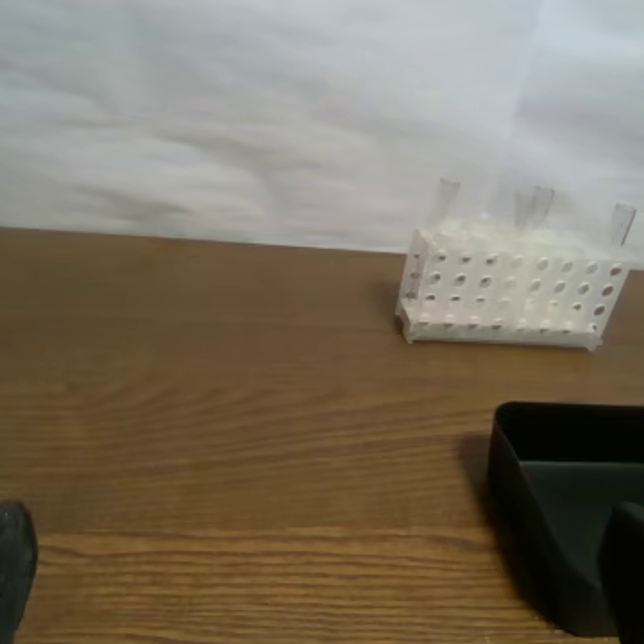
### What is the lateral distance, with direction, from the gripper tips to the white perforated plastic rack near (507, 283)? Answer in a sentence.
For the fingers to line up with the white perforated plastic rack near (507, 283), the hand should shift 145 millimeters to the right.

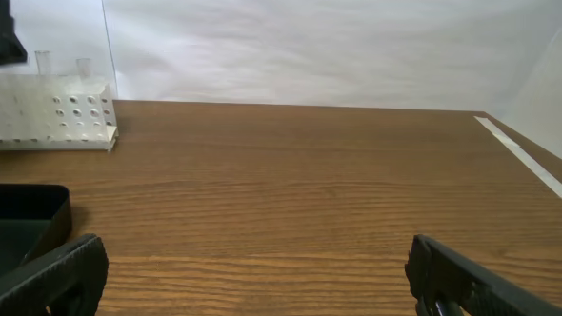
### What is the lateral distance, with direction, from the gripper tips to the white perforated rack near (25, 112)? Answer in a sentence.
For the fingers to line up with the white perforated rack near (25, 112), the hand should shift 324 millimeters to the left.

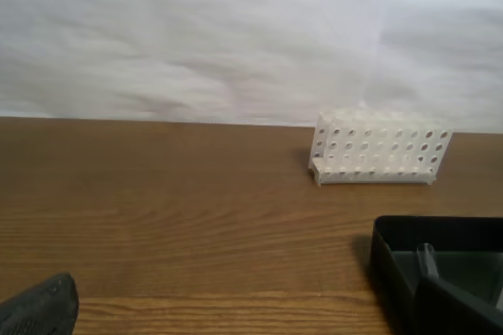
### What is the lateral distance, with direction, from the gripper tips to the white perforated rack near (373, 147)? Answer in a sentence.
For the fingers to line up with the white perforated rack near (373, 147), the hand should shift 165 millimeters to the right.

